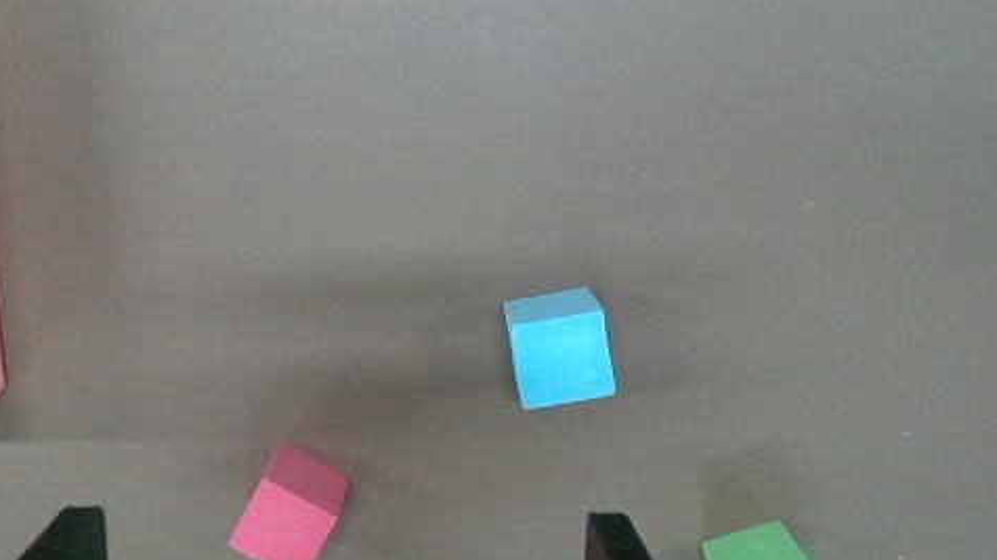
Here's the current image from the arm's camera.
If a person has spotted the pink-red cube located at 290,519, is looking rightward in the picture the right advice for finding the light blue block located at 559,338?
yes
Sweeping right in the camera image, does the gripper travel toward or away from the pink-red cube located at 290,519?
away from
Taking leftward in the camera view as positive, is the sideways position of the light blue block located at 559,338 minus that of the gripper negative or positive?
negative
